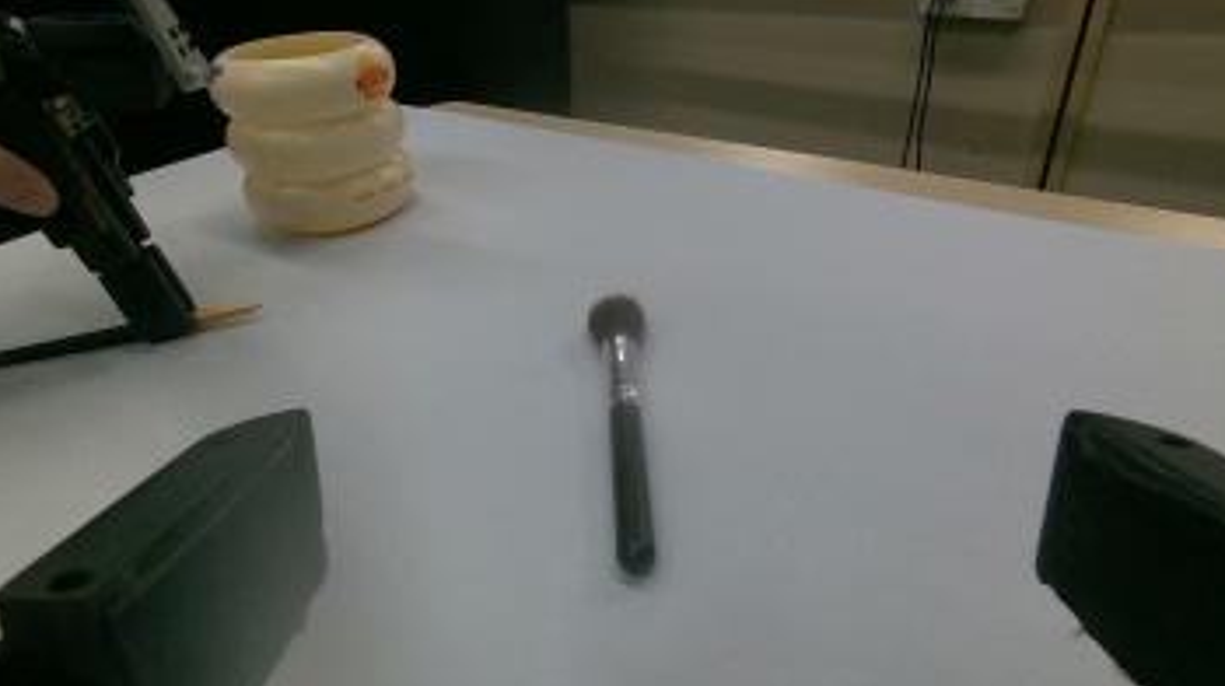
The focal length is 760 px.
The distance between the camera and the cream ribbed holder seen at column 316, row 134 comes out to 0.416 m.
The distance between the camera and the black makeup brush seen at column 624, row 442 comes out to 0.259 m.
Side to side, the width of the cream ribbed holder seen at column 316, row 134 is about 0.098 m.
